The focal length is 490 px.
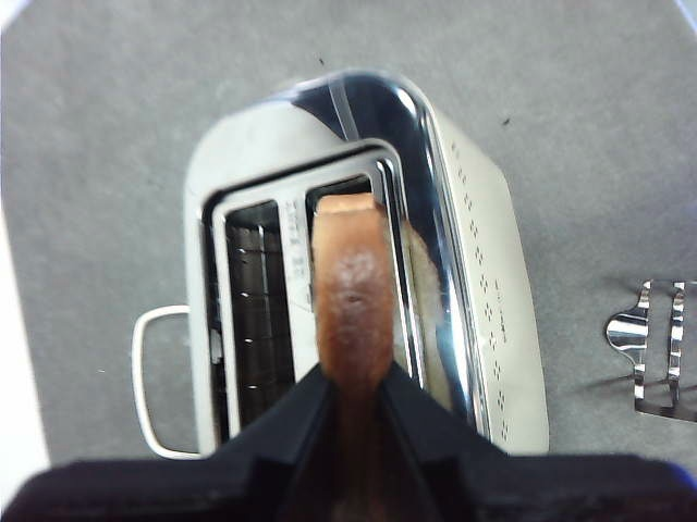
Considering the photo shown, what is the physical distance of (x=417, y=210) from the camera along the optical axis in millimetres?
211

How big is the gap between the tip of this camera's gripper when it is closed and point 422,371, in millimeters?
80

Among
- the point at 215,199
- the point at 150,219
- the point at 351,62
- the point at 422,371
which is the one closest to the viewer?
the point at 422,371

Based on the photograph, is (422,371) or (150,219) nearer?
(422,371)

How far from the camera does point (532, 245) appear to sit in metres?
0.362

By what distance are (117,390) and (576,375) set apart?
481 millimetres

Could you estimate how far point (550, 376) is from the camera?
0.355 metres

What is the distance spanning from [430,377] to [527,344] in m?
0.129

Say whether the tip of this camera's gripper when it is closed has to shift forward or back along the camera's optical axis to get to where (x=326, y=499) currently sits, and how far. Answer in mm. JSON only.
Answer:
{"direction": "back", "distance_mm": 26}

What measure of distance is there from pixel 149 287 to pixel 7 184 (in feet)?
1.052

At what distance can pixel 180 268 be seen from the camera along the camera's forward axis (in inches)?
20.55

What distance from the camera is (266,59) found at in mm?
483

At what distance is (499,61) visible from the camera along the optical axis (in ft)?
1.243

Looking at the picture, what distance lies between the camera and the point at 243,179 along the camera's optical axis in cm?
26.1

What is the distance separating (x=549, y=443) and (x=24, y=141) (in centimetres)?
72.5

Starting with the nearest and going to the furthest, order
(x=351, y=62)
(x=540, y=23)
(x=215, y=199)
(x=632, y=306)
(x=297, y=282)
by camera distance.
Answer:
(x=297, y=282) < (x=215, y=199) < (x=632, y=306) < (x=540, y=23) < (x=351, y=62)

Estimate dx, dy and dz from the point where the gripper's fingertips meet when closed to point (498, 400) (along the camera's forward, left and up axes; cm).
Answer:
(8.7, -6.3, -3.5)

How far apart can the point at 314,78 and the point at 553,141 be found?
22.1cm

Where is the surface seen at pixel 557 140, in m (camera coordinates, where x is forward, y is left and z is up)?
(0.357, -0.144, 0.087)

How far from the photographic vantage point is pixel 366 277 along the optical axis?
0.344ft

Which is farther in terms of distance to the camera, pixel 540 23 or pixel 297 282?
pixel 540 23

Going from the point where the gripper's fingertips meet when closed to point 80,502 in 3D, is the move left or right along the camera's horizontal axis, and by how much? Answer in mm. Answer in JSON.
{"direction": "left", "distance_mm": 29}

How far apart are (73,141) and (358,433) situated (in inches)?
25.48

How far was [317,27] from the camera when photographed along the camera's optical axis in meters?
0.457

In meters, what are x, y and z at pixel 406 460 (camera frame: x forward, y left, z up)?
(0.087, -0.009, -0.035)

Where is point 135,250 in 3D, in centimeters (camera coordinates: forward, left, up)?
(55.5, 24.7, 1.2)

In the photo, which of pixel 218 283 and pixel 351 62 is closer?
pixel 218 283
